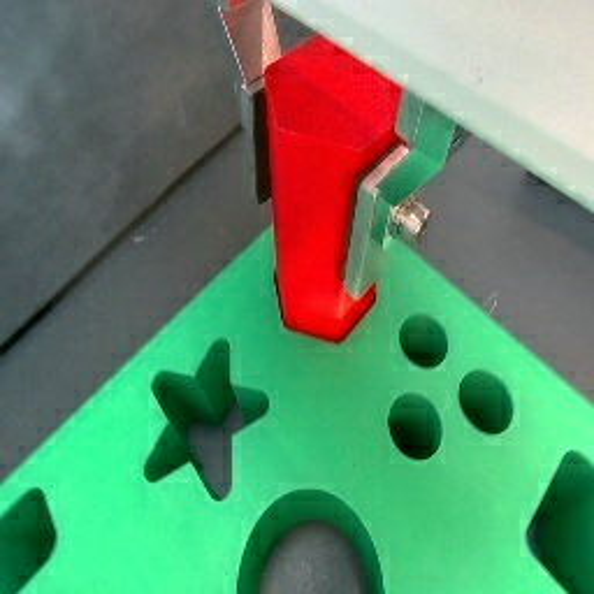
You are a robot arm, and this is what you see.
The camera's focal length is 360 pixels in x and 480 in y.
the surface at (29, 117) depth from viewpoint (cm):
25
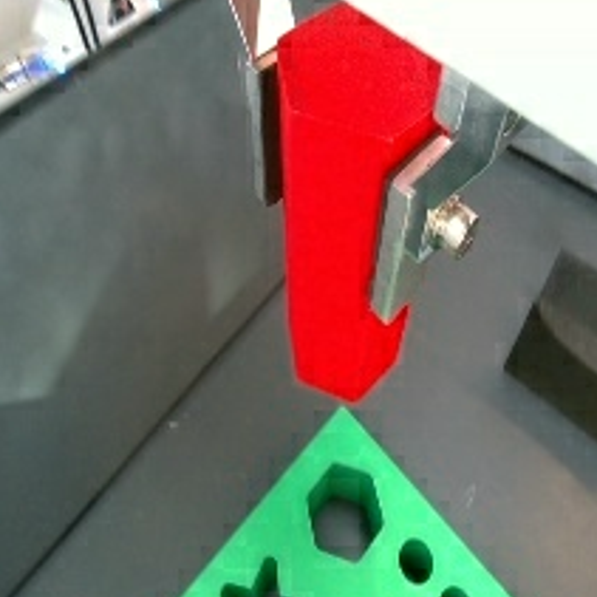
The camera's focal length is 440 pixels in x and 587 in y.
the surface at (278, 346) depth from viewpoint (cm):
43
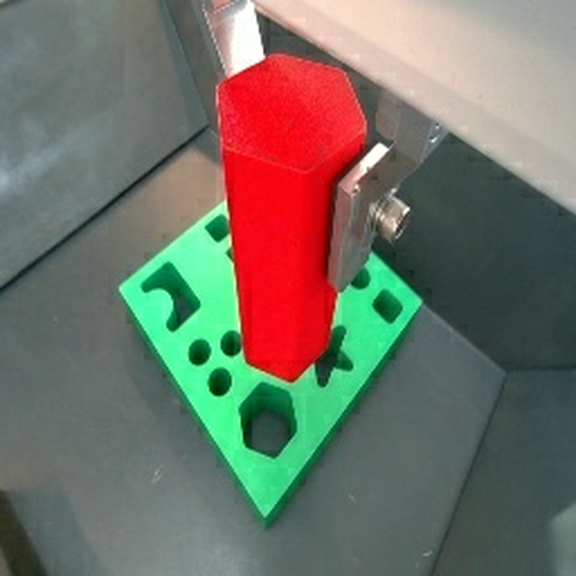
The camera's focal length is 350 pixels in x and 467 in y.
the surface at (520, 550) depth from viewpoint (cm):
28
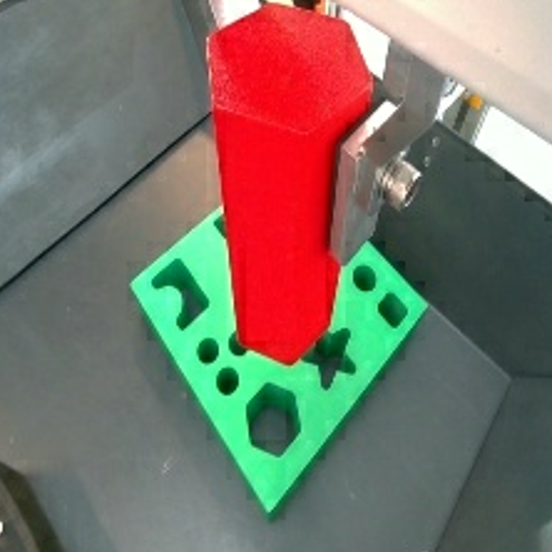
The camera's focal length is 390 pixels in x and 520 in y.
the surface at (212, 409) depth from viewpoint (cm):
37
